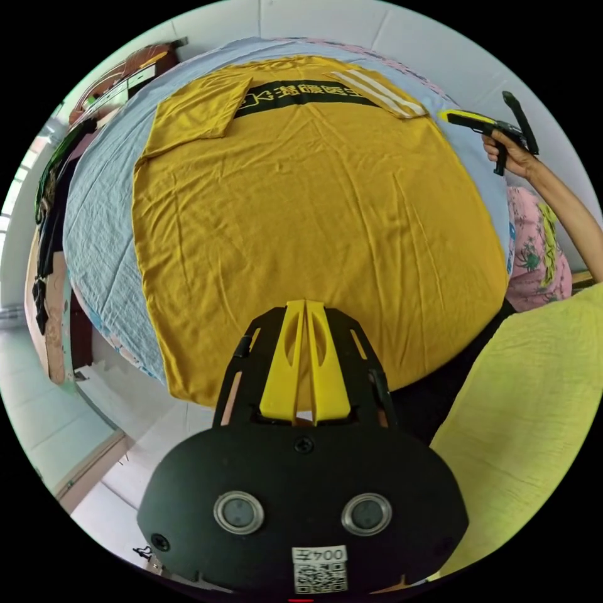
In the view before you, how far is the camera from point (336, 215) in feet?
0.63

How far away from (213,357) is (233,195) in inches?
7.69

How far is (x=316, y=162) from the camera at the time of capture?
188 mm

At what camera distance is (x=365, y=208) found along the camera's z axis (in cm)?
19.3

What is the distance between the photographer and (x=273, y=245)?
7.35 inches

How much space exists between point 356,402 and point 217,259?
192 mm

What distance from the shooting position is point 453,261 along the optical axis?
8.12 inches

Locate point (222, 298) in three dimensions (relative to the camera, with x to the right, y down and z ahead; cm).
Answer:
(-9.0, -0.9, 18.7)

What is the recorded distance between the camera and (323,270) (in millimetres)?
193

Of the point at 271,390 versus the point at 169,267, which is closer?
the point at 271,390

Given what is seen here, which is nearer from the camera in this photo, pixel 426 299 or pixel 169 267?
pixel 169 267

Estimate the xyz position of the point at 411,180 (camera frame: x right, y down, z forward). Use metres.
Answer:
(0.163, -0.189, 0.196)

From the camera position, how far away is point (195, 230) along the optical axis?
18.0 centimetres

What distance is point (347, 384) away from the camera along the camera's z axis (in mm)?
70

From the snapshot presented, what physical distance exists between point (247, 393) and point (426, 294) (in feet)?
0.80

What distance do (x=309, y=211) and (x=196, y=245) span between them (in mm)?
139

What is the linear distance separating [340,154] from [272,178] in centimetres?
10.3

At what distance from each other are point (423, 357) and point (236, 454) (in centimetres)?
25.7

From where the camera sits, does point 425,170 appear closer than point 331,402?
No

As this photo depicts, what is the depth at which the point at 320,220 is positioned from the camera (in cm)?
19.0

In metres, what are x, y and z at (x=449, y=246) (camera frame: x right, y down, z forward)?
(0.220, -0.091, 0.203)
